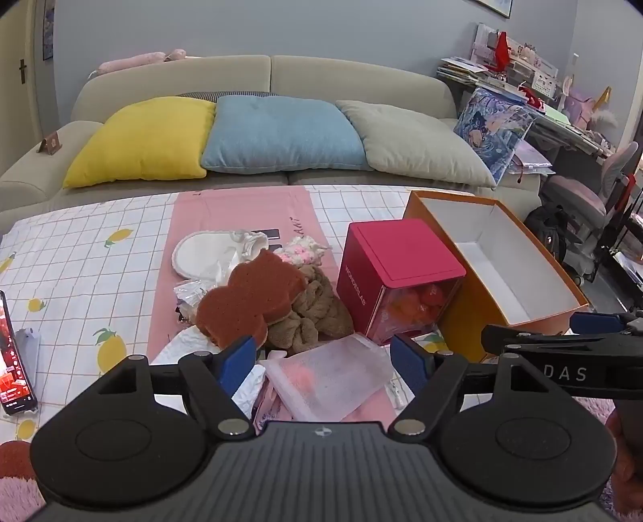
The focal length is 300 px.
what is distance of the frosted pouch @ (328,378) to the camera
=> roughly 0.301 m
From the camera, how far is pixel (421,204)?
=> roughly 0.455 m
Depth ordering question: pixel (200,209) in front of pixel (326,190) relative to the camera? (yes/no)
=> yes
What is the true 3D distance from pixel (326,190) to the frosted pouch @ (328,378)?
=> roughly 0.469 m
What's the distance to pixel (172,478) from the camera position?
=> roughly 0.041 m
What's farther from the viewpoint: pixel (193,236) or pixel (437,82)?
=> pixel (437,82)
